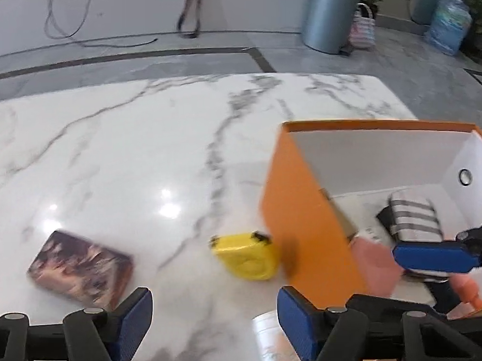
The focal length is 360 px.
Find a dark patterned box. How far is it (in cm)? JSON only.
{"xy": [81, 267], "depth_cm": 30.8}
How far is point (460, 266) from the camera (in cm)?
16.5
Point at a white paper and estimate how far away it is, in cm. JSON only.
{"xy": [278, 351], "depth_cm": 27.4}
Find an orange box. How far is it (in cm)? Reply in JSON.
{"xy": [304, 219], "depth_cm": 29.2}
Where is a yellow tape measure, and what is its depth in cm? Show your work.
Location: (245, 255)
Edge pixels: (219, 261), (278, 254)
Size in the image = √((278 - 219)² + (261 - 254)²) = 59 px
Actual size ≈ 5.4 cm
Distance = focal length × actual size / size in the image = 360 × 5.4 / 59 = 32.9 cm
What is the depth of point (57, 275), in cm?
29.9
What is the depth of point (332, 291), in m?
0.256
